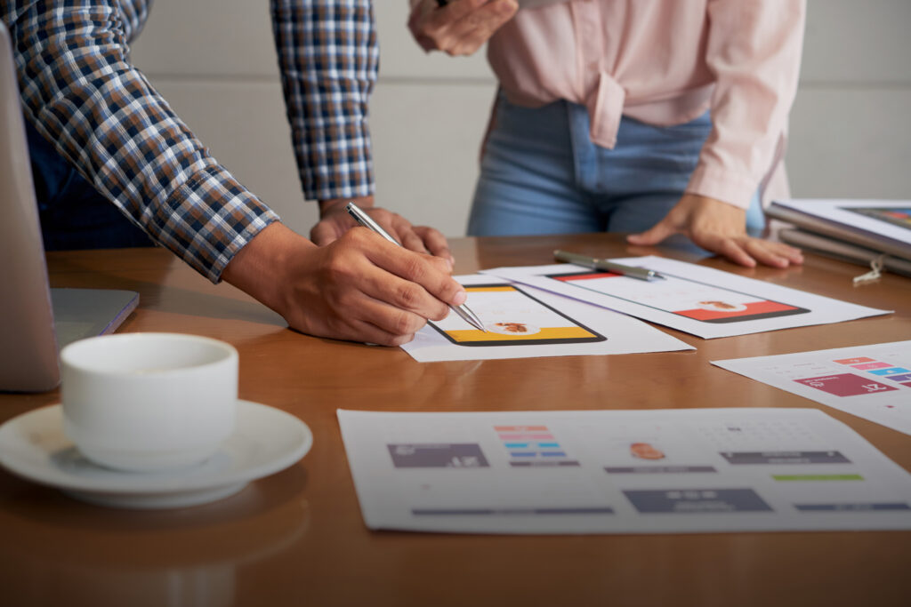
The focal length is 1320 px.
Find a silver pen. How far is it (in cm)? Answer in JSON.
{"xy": [390, 238], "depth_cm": 92.7}
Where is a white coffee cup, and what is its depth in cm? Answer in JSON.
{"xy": [148, 399], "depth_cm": 59.0}
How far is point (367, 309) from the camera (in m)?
0.868
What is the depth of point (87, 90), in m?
0.921
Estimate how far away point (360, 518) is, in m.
0.621
